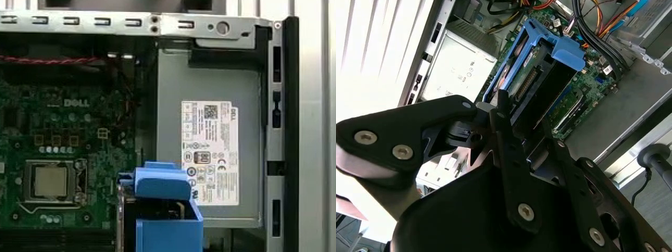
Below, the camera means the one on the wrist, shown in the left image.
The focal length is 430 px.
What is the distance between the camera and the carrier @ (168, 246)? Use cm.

12.2 cm

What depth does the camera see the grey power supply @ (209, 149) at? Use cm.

32.3 cm

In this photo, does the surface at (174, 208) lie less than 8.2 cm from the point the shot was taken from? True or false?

false

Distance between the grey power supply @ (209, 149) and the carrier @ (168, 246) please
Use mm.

204 mm

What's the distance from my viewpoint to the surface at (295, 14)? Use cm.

51.2 cm

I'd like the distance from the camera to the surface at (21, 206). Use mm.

433 mm

